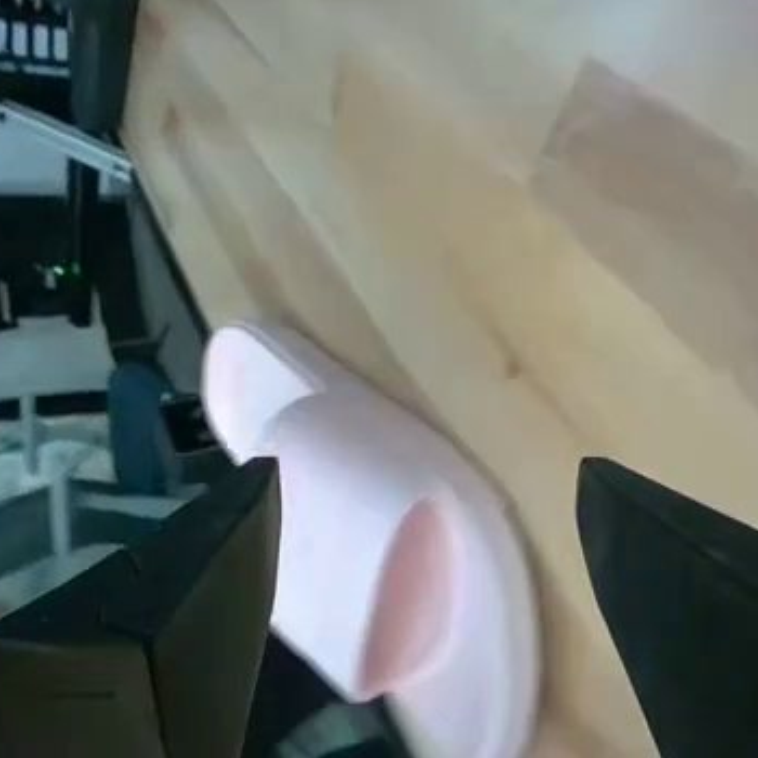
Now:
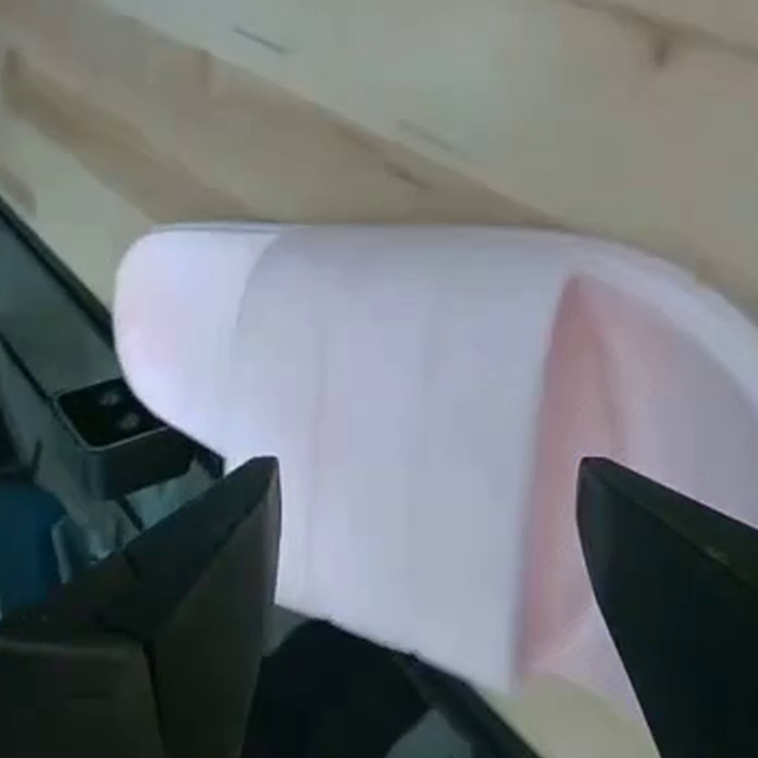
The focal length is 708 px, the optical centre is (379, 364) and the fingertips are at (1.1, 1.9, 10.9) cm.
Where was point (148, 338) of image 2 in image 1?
[221, 398]
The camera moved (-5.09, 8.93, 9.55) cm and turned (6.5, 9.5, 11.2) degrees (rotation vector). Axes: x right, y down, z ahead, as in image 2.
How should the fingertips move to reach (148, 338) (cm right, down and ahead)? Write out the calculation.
Match in image 1: (221, 398)
Lens distortion: small
Without the rotation = (221, 398) rotated by (-6.5, -9.5, -11.2) degrees = (108, 527)
Disparity in y = 527 − 338 = 189 px
Pixels from centre = 527 − 364 = 163 px
Depth = (focal length × move down − pixels from centre × move ahead) / disparity = (708 × 8.93 − 163 × 9.55) / 189 = (6322.44 − 1556.65) / 189 = 4765.79 / 189 = 25.2 cm
Right of the camera = (x − centre x) × depth / focal length = (148 − 379) × 25.2 / 708 = -8.2 cm
Down from the camera = (y − centre y) × depth / focal length = (338 − 364) × 25.2 / 708 = -0.9 cm
Offset = (right, down, depth) − fingertips = (-8.2, -0.9, 25.2) − (1.1, 1.9, 10.9) = (-9.3, -2.8, 14.3) cm
Between the fingers? no
